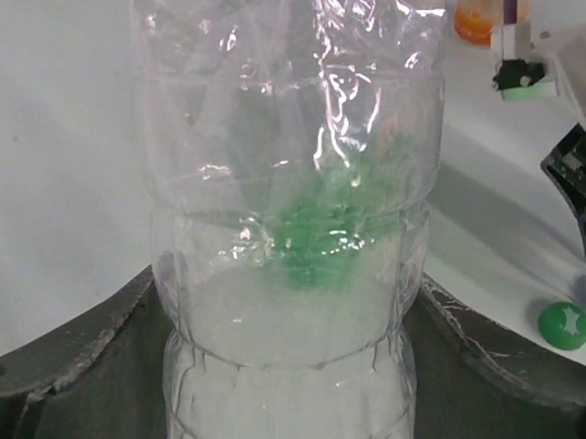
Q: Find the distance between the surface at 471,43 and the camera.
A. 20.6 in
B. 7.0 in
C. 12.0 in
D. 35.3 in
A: A
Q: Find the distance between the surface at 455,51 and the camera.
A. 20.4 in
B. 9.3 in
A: A
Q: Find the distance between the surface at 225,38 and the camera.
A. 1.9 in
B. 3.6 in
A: B
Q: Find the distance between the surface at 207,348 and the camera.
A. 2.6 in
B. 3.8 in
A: B
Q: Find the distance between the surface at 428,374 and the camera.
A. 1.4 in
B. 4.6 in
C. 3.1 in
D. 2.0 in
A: B
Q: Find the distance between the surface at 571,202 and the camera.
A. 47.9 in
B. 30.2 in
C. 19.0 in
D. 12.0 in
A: D
